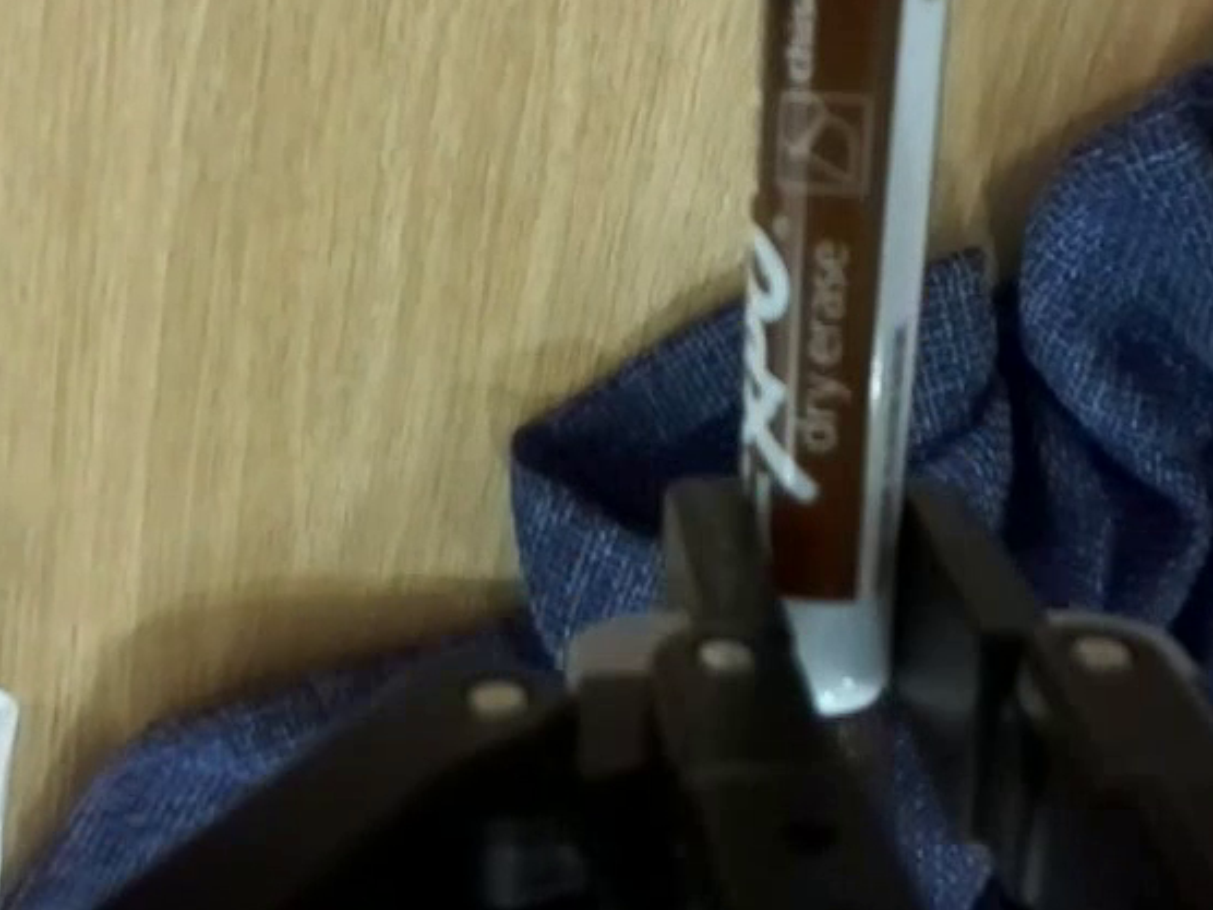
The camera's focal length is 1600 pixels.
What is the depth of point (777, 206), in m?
0.143
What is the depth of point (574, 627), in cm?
35.7
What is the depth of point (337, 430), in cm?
37.7
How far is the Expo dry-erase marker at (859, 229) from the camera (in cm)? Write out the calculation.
Real size ≈ 1.6 cm
Edges: (752, 223), (929, 233)
Apparent size = √((929 − 752)² + (233 − 223)²) = 177 px
Depth = focal length × real size / apparent size = 1600 × 1.6 / 177 = 14.5 cm
